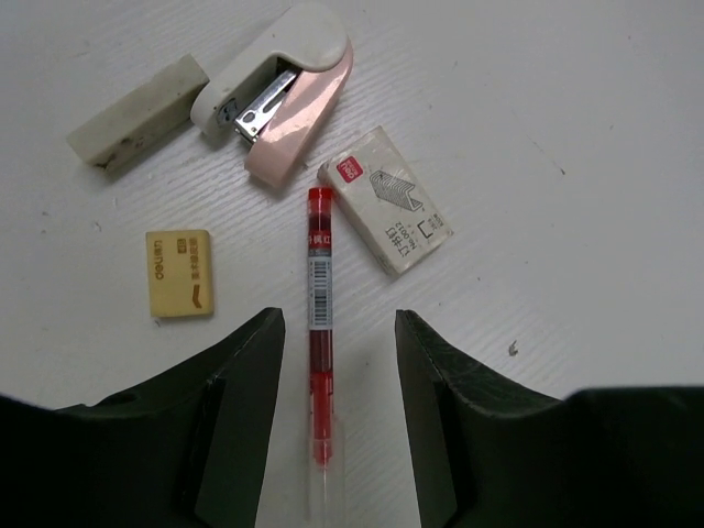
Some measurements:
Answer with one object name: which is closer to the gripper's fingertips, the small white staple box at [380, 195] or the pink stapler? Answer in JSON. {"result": "small white staple box"}
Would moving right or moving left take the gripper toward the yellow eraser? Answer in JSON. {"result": "left"}
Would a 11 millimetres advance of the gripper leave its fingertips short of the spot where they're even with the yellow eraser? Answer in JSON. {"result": true}
